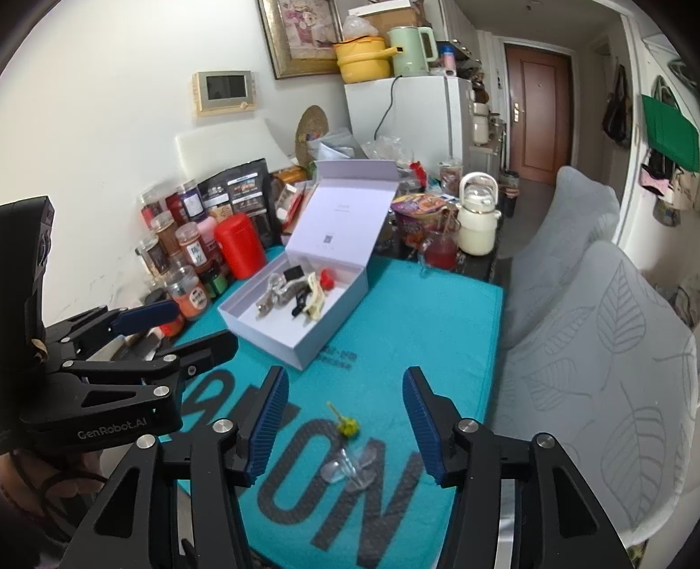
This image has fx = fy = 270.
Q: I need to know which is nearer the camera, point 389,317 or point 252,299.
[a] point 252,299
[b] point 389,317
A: [b]
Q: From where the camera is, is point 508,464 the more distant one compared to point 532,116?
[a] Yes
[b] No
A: [b]
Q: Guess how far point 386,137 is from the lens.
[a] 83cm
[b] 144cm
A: [a]
